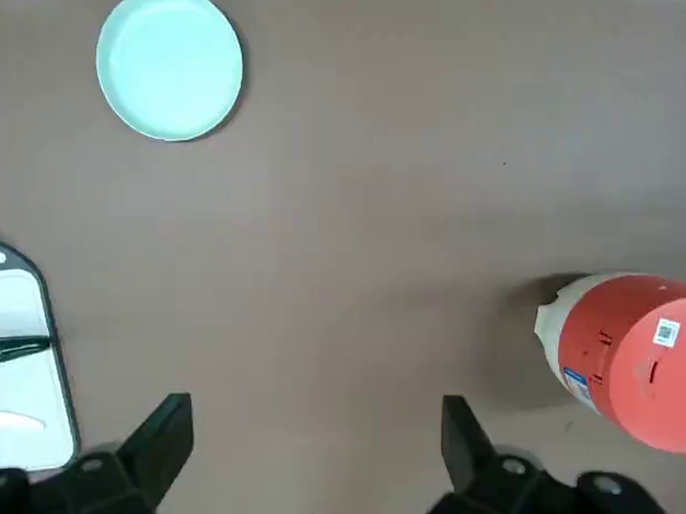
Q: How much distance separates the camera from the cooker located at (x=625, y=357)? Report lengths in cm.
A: Estimated at 41.8cm.
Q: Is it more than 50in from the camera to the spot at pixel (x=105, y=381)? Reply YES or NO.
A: NO
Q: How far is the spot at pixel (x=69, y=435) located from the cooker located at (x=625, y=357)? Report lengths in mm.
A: It's about 735mm.
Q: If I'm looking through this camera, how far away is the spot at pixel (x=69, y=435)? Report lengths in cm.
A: The depth is 61.9cm.
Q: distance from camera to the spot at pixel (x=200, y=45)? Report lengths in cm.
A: It's roughly 54.7cm from the lens.
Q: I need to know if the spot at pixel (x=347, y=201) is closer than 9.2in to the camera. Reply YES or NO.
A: NO
